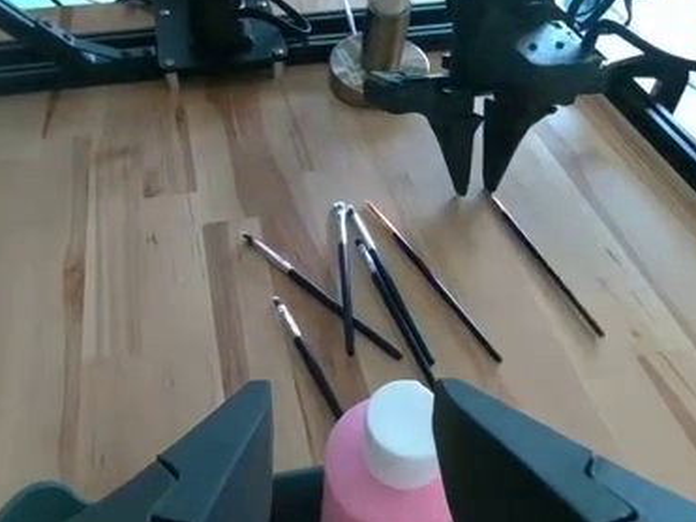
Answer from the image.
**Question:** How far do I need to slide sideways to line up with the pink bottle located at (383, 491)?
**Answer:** Right by 0.013 m.

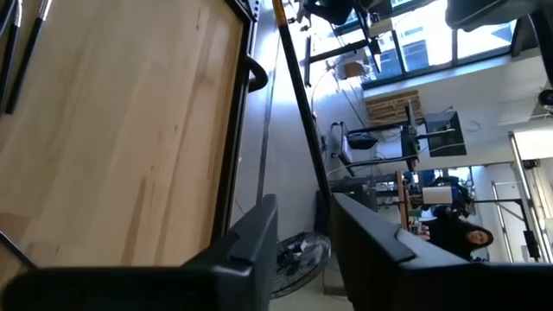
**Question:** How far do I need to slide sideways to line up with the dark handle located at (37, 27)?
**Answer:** Left by 0.255 m.

